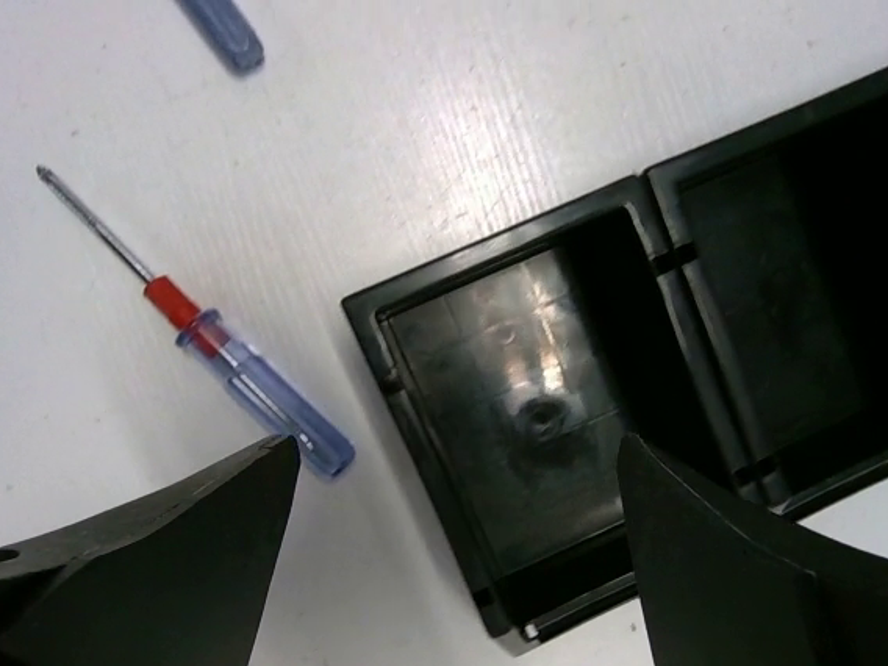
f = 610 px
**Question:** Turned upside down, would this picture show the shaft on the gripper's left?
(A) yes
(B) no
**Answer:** B

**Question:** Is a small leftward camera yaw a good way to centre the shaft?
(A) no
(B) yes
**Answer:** B

